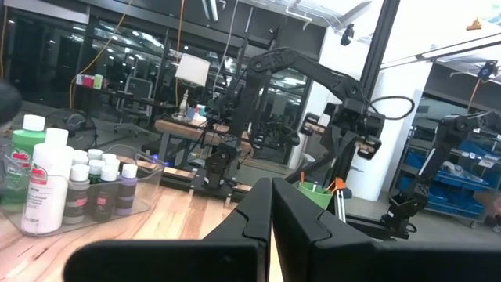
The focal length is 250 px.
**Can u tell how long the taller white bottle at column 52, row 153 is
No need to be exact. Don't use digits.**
sixteen centimetres

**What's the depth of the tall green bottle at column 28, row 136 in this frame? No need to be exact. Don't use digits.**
forty-one centimetres

